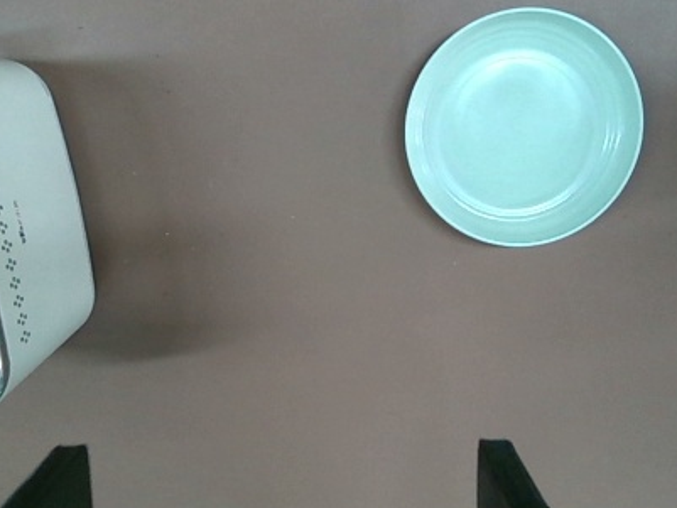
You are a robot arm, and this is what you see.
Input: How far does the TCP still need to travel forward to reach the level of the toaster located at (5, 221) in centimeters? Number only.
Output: 29.0
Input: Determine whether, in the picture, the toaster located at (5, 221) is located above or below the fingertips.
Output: above
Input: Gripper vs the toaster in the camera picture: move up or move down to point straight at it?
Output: up
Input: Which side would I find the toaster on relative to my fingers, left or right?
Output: left
